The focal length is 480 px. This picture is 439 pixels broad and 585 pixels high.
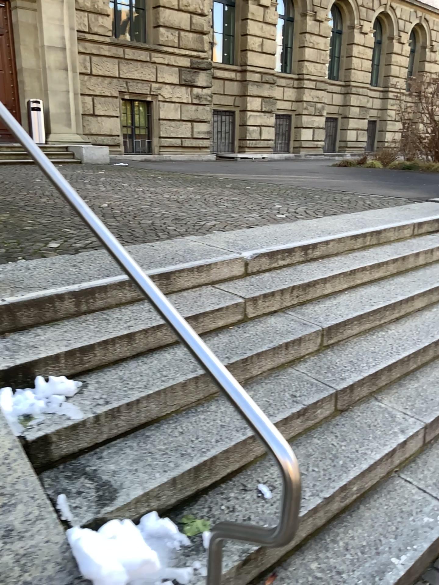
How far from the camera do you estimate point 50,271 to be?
2678 mm

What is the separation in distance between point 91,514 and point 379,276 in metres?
2.80

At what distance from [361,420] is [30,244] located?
94.2 inches

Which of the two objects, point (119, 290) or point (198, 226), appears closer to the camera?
point (119, 290)

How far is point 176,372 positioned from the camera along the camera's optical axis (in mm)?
2234

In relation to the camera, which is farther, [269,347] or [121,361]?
[269,347]

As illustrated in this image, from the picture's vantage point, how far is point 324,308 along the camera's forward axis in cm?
312

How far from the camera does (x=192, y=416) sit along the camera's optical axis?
2.15m

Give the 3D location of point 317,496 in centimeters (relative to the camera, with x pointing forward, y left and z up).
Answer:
(190, -39, -83)

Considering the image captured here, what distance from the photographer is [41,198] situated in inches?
194

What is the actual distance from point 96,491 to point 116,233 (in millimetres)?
2251

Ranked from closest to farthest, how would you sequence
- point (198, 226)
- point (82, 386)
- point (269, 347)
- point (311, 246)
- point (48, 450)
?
point (48, 450), point (82, 386), point (269, 347), point (311, 246), point (198, 226)

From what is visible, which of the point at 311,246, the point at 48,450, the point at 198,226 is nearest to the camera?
the point at 48,450

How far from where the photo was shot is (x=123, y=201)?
194 inches

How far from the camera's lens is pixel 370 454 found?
2.17 meters

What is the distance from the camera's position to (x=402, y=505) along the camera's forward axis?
2082 millimetres

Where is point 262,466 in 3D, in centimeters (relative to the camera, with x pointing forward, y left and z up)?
(206, -19, -77)

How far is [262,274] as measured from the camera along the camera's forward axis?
326 cm

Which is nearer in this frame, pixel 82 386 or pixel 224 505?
pixel 224 505

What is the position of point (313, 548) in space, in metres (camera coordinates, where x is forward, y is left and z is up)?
(1.82, -0.36, -0.99)

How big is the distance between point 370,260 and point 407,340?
89 centimetres

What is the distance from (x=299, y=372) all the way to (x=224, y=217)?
7.30ft

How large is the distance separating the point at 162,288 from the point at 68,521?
57.6 inches
